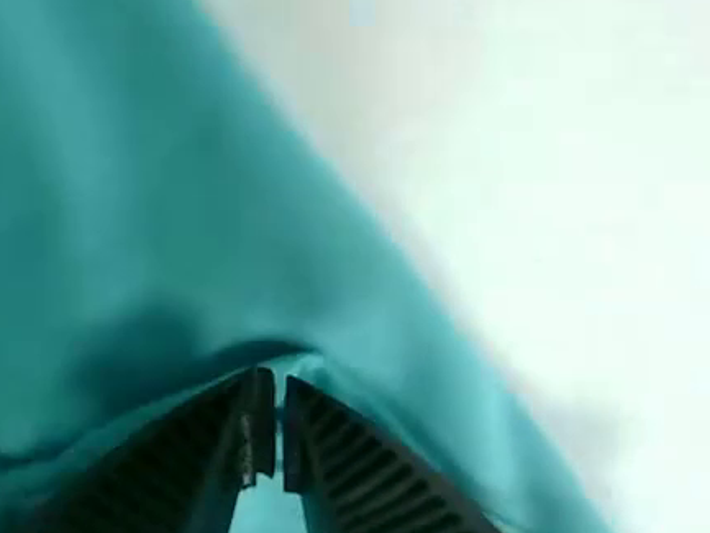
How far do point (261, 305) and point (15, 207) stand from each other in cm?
4.9

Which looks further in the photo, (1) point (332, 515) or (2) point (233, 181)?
(2) point (233, 181)

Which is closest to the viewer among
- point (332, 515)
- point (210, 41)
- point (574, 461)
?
point (332, 515)

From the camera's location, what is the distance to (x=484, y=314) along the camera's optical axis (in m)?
0.153

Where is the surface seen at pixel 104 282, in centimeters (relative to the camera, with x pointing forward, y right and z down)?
(13.8, -4.8, 0.3)

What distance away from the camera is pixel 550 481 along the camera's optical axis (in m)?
0.162

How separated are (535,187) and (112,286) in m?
0.085

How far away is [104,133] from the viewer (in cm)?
13.4

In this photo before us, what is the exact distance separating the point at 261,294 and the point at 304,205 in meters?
0.019

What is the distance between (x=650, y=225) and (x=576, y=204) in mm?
16

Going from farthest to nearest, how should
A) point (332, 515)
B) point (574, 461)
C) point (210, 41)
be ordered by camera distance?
point (574, 461), point (210, 41), point (332, 515)

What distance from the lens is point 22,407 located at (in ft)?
0.459

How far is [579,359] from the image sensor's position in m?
0.159

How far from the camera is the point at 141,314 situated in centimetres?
14.1

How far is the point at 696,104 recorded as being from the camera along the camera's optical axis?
15.1cm

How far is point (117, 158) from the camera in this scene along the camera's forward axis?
0.135 metres

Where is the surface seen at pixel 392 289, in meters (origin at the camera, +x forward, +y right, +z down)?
(0.148, 0.008, 0.005)

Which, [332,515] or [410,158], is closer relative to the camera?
[332,515]

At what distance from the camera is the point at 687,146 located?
152 mm

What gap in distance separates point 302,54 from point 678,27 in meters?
0.072

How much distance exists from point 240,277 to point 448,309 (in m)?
0.043

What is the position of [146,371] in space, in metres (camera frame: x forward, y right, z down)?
(0.143, -0.041, 0.021)
